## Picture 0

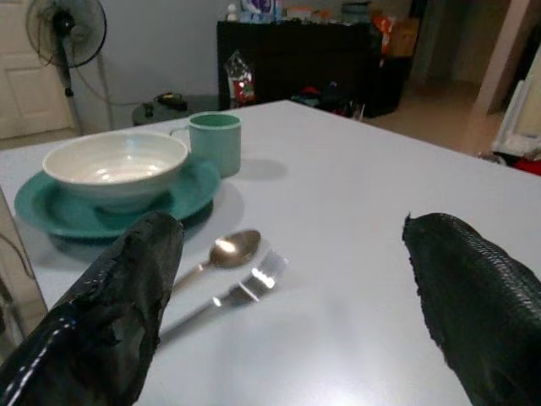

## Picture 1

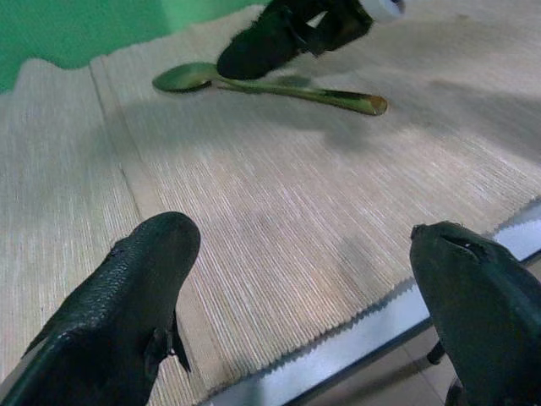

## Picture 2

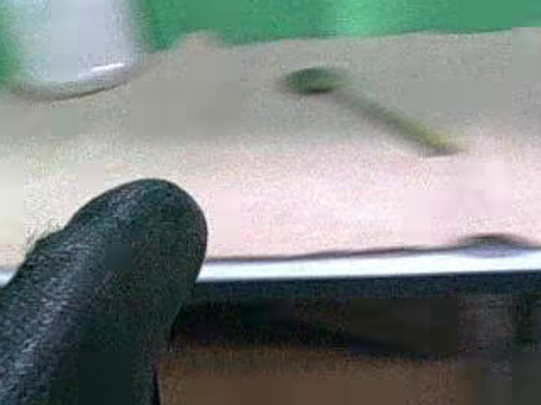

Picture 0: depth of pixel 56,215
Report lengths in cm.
38.2 cm
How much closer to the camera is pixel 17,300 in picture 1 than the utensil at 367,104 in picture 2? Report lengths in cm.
34.9 cm
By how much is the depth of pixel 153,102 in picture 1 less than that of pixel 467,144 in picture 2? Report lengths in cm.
18.9 cm
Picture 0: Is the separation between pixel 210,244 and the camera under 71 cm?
yes
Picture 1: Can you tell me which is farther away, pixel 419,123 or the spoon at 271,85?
the spoon at 271,85
